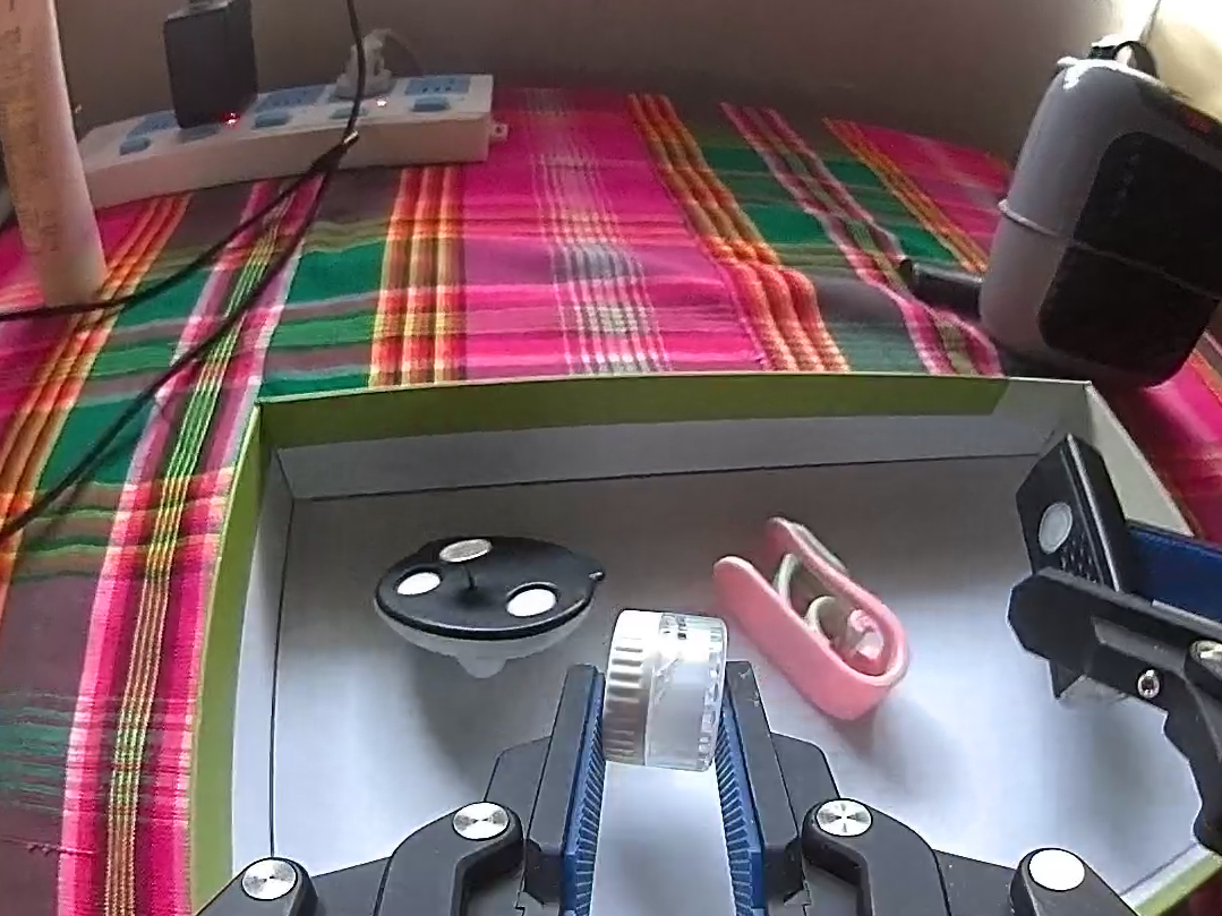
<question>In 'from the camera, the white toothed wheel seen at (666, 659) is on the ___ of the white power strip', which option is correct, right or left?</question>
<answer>right</answer>
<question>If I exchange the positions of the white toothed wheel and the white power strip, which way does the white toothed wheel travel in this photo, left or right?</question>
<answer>left</answer>
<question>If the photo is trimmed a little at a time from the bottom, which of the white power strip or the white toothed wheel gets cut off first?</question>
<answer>the white toothed wheel</answer>
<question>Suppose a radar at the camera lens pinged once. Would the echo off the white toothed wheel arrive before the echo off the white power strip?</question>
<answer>yes</answer>
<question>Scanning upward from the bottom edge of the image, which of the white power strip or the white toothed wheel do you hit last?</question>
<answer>the white power strip</answer>
